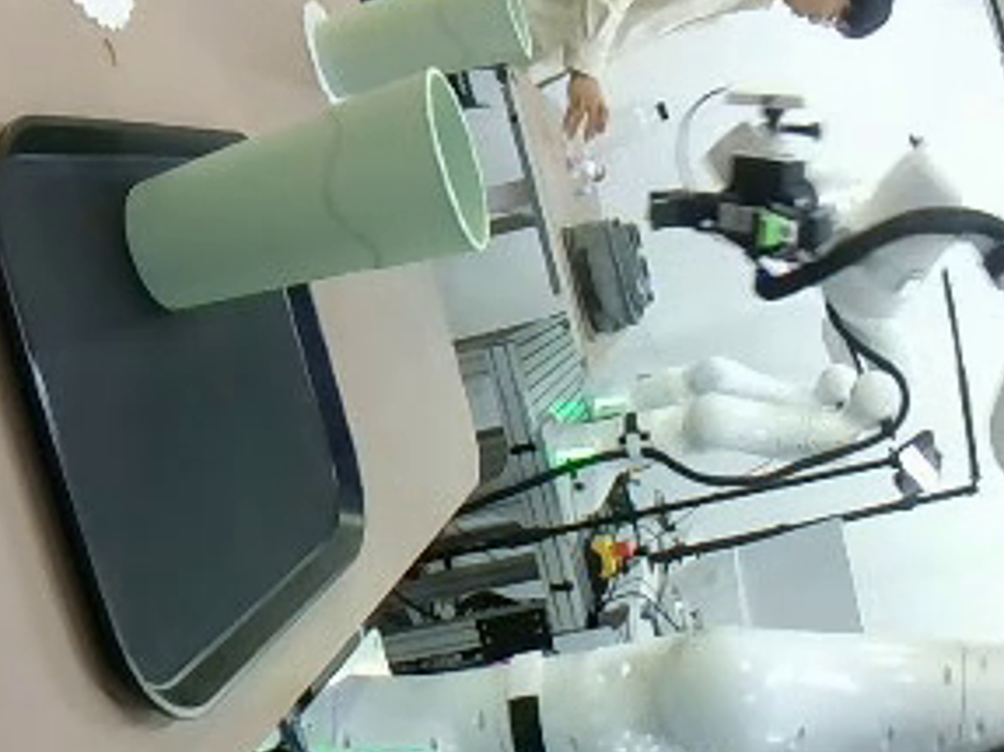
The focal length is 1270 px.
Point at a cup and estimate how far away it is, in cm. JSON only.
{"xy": [369, 183], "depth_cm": 51.9}
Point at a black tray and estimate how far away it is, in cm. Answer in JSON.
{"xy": [197, 445], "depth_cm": 61.9}
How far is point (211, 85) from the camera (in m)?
0.744
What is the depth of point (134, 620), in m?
0.521
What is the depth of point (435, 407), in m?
1.114
